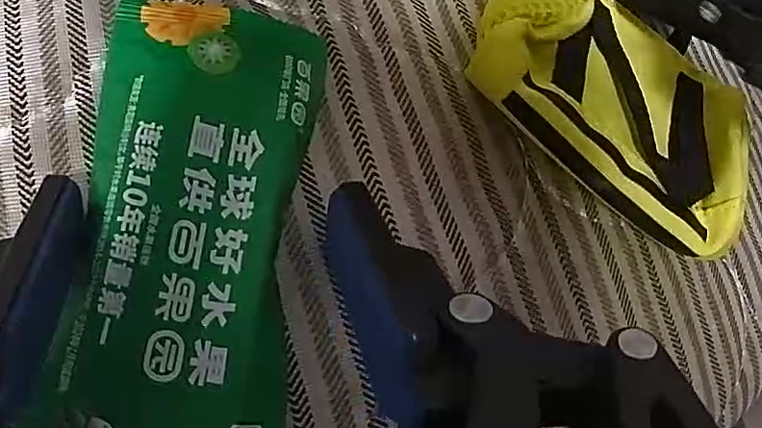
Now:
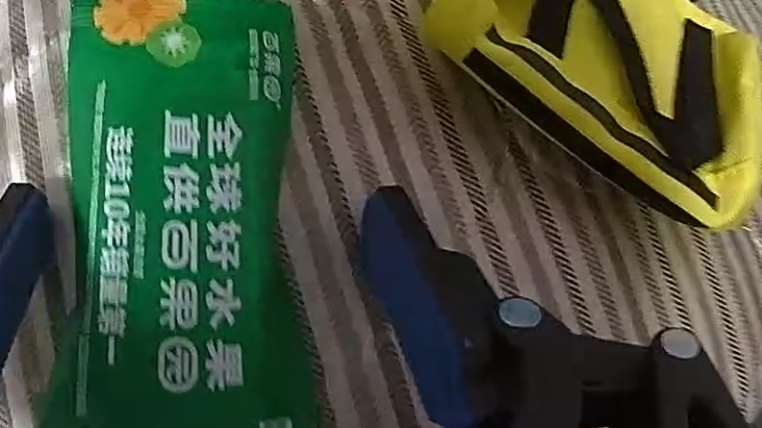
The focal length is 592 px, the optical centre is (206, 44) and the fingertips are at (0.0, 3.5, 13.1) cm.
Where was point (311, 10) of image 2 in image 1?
[359, 44]
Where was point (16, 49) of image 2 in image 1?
[76, 64]
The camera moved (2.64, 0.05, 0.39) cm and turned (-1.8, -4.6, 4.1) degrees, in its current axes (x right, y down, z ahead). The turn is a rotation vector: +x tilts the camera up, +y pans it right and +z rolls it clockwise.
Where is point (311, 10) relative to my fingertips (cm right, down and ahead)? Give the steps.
In image 1: (359, 44)
Lens distortion: small
Corrected for the turn = (359, 44) rotated by (1.8, 4.6, -4.1) degrees = (410, 12)
Parallax in x = 410 - 311 = 99 px
Pixels from centre = 410 - 206 = 204 px
Depth = (focal length * move right - pixels from centre * move ahead) / parallax = (592 * 2.64 - 204 * 0.39) / 99 = (1562.88 - 79.56) / 99 = 1483.32 / 99 = 15.0 cm
Right of the camera = (x - centre x) * depth / focal length = (311 - 206) * 15.0 / 592 = 2.7 cm
Down from the camera = (y - centre y) * depth / focal length = (10 - 44) * 15.0 / 592 = -0.9 cm
From the fingertips = (right, down, depth) - fingertips = (2.7, -0.9, 15.0) - (0.0, 3.5, 13.1) = (2.7, -4.4, 1.9) cm
Would closing now pinch that exact spot? no
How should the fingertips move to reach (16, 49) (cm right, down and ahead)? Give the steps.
In image 1: (76, 64)
Lens distortion: small
Corrected for the turn = (76, 64) rotated by (1.8, 4.6, -4.1) degrees = (126, 53)
Parallax in x = 126 - 16 = 110 px
Pixels from centre = 126 - 206 = -80 px
Depth = (focal length * move right - pixels from centre * move ahead) / parallax = (592 * 2.64 - (-80) * 0.39) / 110 = (1562.88 - (-31.2)) / 110 = 1594.08 / 110 = 14.5 cm
Right of the camera = (x - centre x) * depth / focal length = (16 - 206) * 14.5 / 592 = -4.7 cm
Down from the camera = (y - centre y) * depth / focal length = (49 - 44) * 14.5 / 592 = 0.1 cm
From the fingertips = (right, down, depth) - fingertips = (-4.7, 0.1, 14.5) - (0.0, 3.5, 13.1) = (-4.7, -3.4, 1.4) cm
Would closing now pinch that exact spot? no
